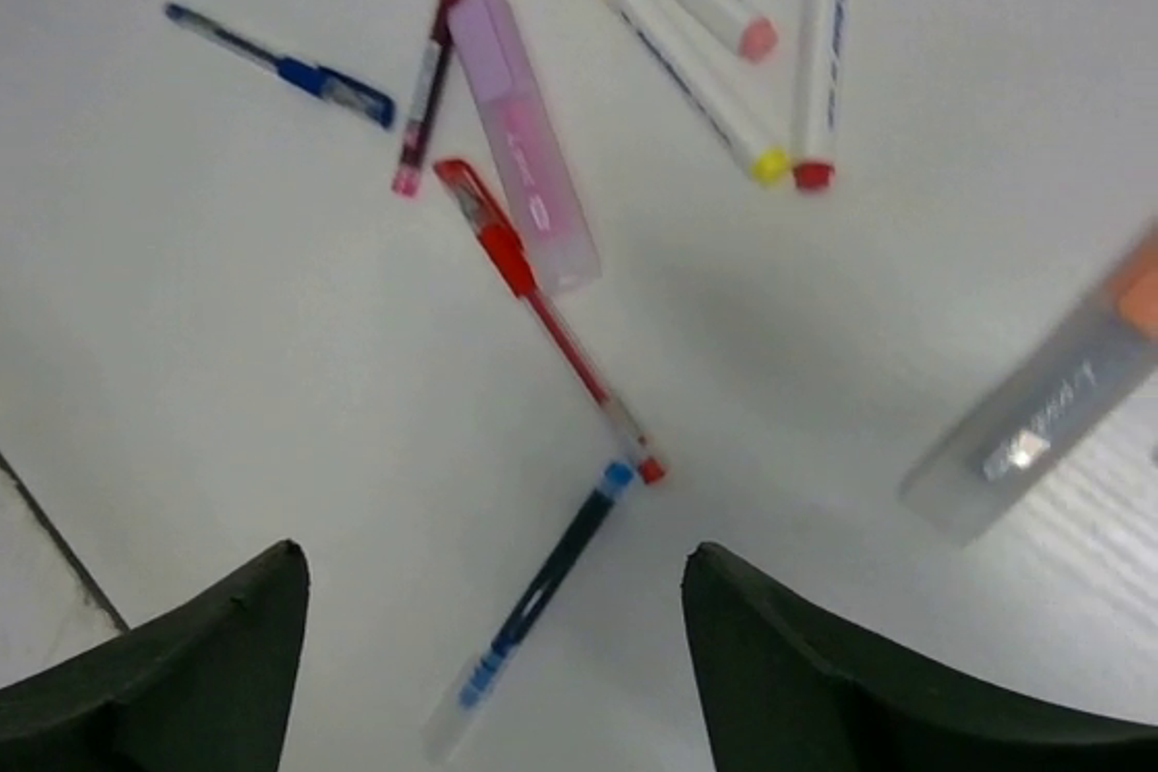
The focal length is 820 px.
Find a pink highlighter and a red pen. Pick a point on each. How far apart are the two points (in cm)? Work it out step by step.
Pink highlighter: pixel (487, 42), depth ≈ 29.6 cm
Red pen: pixel (491, 224), depth ≈ 30.5 cm
Offset in the image plane ≈ 6.4 cm
Depth offset = 30.5 − 29.6 = 0.9 cm
Distance = √(offset in the image plane² + depth offset²) = √(6.4² + 0.9²) = 6.5 cm
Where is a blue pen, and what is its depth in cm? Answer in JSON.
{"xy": [479, 677], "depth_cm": 31.5}
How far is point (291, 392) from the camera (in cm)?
35.9
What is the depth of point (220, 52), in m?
0.377
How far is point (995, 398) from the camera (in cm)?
23.4
